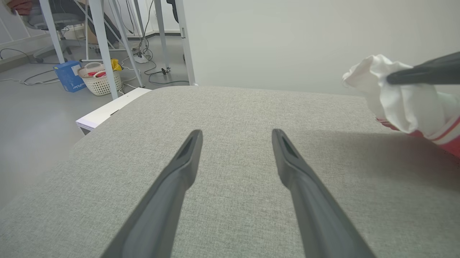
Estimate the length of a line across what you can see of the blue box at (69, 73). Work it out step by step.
Real span ≈ 20.8 cm
Edge pixels: (65, 62), (76, 90)
Apparent span = √((76 - 65)² + (90 - 62)²) = 30 px
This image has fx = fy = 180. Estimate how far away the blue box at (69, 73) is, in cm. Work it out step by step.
Depth = focal length · real span / apparent span = 180 · 20.8 / 30 = 124.8 cm
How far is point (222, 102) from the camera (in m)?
0.36
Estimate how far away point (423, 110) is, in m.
0.14
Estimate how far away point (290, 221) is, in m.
0.17
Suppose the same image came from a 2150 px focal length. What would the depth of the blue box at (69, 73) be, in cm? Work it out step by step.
Depth = focal length · real span / apparent span = 2150 · 20.8 / 30 = 1490.7 cm
